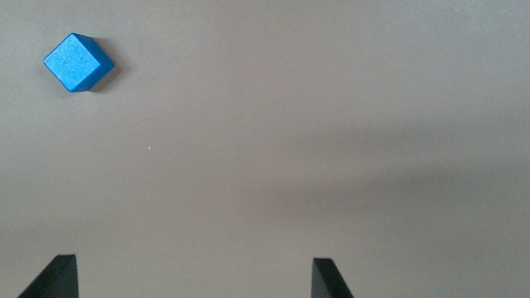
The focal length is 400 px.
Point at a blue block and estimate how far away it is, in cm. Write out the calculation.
Pixel: (79, 63)
Opposite edges: (61, 43), (96, 82)
Apparent size = √((96 − 61)² + (82 − 43)²) = 52 px
Physical size ≈ 5.8 cm
Depth = focal length × physical size ÷ apparent size = 400 × 5.8 ÷ 52 = 44.6 cm
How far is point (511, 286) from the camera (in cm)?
51.3
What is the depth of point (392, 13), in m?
0.47
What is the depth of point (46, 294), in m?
0.12
